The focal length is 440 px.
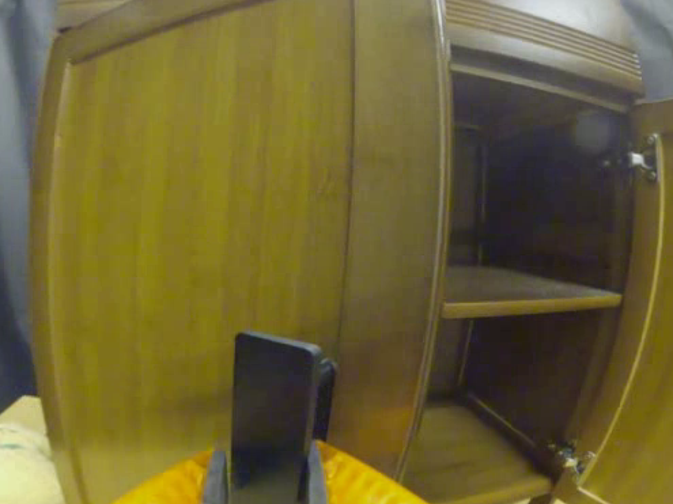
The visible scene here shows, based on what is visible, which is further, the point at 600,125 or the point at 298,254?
the point at 600,125

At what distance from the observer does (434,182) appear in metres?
0.163

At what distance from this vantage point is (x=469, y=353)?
68.9cm

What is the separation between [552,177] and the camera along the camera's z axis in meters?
0.515

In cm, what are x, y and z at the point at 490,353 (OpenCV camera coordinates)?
(24.3, 17.8, 63.2)

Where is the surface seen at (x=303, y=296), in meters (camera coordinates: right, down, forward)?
(-0.014, 0.022, 0.185)

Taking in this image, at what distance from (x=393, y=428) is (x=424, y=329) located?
52mm

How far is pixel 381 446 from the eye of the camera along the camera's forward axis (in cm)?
17.7

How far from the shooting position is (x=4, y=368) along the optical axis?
87.3cm

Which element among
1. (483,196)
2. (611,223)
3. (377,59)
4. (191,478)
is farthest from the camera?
(483,196)

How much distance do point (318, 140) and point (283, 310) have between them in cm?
8.5

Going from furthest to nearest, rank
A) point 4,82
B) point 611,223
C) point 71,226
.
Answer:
point 4,82 > point 611,223 > point 71,226

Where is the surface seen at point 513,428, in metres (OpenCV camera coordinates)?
(0.256, 0.275, 0.527)

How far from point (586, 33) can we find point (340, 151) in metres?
0.395

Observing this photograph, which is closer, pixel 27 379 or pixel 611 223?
pixel 611 223

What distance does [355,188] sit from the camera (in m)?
0.173

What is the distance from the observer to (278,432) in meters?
0.119

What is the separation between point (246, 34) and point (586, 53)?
1.237 feet

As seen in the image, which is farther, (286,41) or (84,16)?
(84,16)

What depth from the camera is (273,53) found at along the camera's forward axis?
0.584ft

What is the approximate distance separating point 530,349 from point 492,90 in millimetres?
370

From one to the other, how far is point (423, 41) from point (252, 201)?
11.0 cm

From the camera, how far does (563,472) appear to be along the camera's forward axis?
38.9cm
